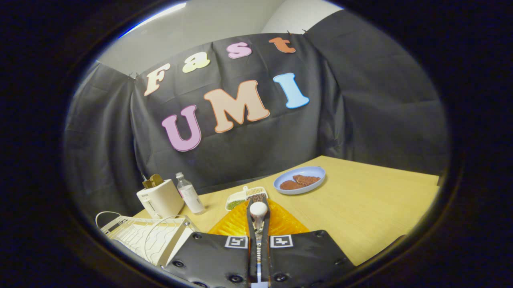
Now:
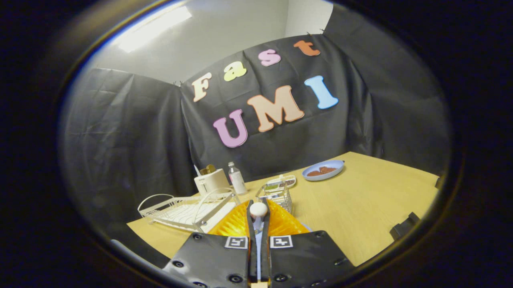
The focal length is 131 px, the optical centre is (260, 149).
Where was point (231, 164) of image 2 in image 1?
[179, 175]
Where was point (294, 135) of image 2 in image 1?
[257, 137]
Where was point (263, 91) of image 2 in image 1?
[224, 85]
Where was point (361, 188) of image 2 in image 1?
[362, 200]
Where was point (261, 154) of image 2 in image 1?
[216, 160]
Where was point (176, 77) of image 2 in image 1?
[135, 68]
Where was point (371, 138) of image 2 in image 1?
[343, 141]
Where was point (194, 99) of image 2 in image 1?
[145, 92]
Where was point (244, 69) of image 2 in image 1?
[207, 61]
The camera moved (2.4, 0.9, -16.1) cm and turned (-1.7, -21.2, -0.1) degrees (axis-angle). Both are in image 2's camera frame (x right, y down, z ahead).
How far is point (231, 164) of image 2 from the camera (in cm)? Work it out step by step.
Same point in image 1: (179, 175)
Lens distortion: too large to triangulate
Depth ≈ 63.9 cm
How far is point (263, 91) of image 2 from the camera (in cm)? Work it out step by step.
Same point in image 1: (224, 85)
Lens distortion: too large to triangulate
Depth ≈ 93.3 cm
